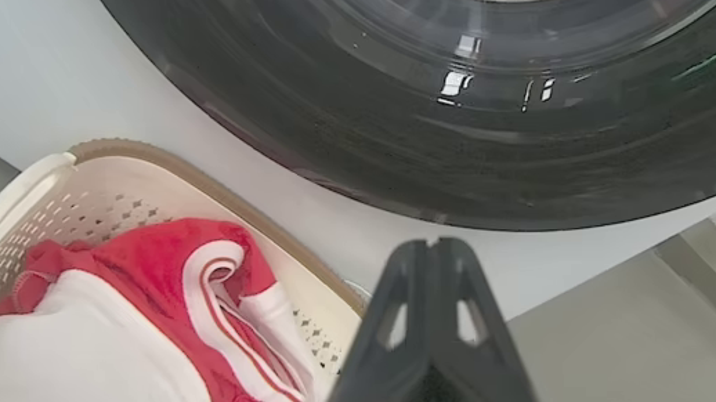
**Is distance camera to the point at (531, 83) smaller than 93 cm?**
Yes

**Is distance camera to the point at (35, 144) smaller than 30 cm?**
No

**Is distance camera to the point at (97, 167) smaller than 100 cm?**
Yes

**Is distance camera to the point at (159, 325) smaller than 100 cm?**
Yes

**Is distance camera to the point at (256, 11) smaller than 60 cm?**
Yes

